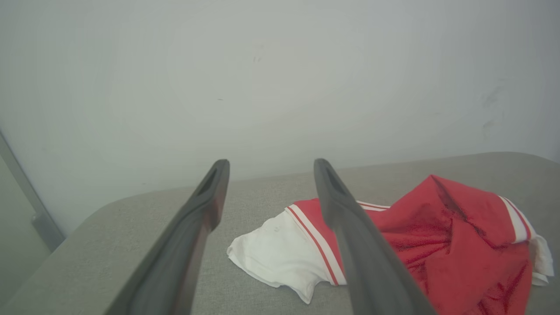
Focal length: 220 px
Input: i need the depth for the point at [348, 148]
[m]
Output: 0.655 m
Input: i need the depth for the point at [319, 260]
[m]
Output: 0.253 m
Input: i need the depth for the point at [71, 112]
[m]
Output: 0.532 m
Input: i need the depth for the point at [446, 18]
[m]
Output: 0.541 m
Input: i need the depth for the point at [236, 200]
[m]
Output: 0.413 m
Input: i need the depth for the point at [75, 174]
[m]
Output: 0.601 m
